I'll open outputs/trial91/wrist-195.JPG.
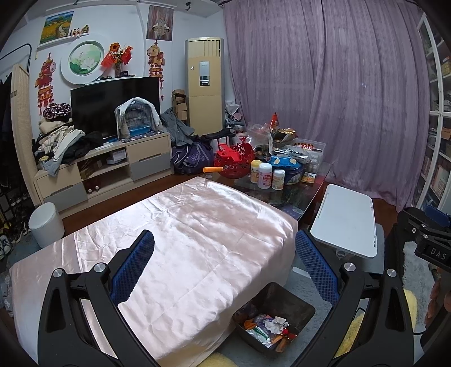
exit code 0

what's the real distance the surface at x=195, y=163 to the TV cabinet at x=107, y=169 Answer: 92.1 centimeters
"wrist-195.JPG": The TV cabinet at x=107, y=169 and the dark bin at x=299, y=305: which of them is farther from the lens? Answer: the TV cabinet
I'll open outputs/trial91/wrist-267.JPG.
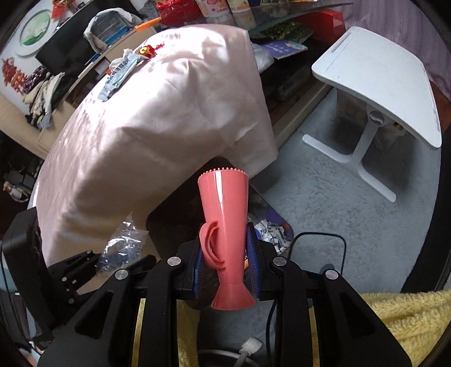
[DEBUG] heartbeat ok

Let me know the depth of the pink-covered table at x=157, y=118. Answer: 19.2 centimeters
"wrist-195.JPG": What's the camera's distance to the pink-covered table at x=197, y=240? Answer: 47.6 centimeters
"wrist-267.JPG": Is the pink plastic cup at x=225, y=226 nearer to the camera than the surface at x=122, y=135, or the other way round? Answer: the pink plastic cup at x=225, y=226
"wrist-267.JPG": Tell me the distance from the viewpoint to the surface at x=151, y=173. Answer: 23.6 centimeters
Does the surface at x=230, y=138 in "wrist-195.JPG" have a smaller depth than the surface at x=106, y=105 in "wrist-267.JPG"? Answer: no
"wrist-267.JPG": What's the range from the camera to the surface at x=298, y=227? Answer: 42.4 centimeters
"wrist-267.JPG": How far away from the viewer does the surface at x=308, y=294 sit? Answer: 6.0 centimeters
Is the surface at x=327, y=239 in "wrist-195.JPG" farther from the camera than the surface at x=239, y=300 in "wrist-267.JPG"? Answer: yes
